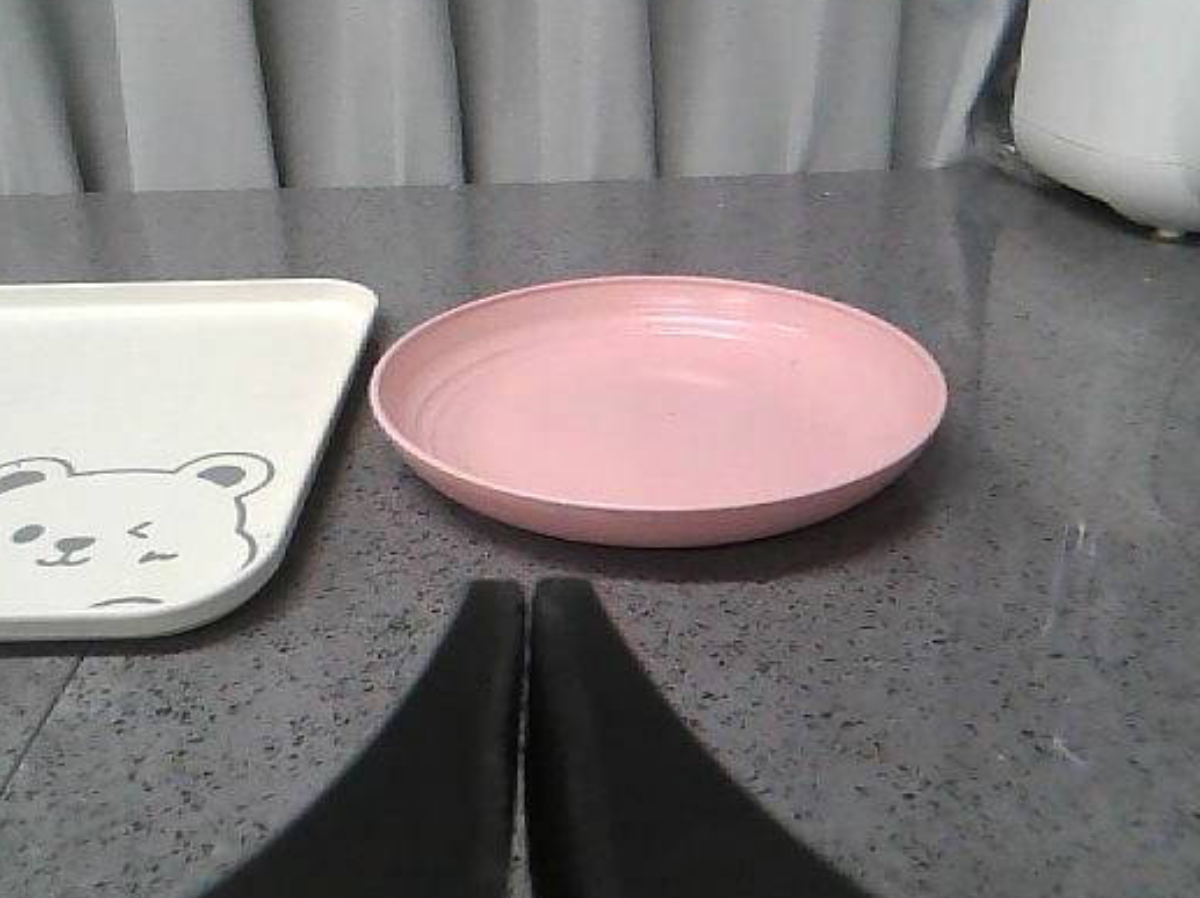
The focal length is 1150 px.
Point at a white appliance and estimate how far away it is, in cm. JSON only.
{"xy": [1143, 105], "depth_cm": 57.9}
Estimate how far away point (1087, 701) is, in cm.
28.6
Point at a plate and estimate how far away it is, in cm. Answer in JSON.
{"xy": [606, 411], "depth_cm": 42.9}
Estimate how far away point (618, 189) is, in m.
0.760
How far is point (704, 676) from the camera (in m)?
0.298
